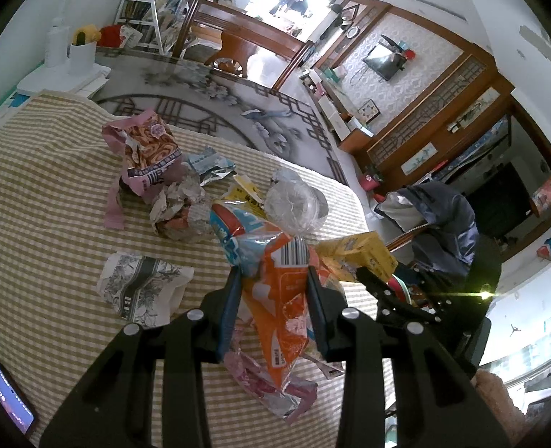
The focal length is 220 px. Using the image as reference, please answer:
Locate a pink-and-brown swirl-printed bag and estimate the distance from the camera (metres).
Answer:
(147, 154), 0.218 metres

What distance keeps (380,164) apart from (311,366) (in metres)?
2.58

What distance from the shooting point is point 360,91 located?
2.67m

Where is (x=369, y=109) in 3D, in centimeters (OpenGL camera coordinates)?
(129.6, 156.1, -253.2)

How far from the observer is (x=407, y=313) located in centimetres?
16.3

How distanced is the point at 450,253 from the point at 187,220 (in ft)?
2.59

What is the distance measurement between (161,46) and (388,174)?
2491mm

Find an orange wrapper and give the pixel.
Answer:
(283, 300)

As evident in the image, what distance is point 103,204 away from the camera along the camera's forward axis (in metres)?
0.21

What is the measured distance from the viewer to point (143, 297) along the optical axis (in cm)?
17.4

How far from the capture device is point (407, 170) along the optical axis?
209.4 cm

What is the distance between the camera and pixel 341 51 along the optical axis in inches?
114.75

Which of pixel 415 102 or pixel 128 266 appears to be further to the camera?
pixel 415 102

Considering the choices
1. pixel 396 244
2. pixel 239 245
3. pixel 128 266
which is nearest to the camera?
pixel 239 245

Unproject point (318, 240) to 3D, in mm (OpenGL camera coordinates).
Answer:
(73, -28, -373)

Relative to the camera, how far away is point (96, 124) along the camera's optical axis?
0.23m

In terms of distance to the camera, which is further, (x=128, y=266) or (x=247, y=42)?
(x=247, y=42)

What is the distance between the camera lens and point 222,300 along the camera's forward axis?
90 mm

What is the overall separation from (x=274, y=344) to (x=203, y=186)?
24.0 centimetres
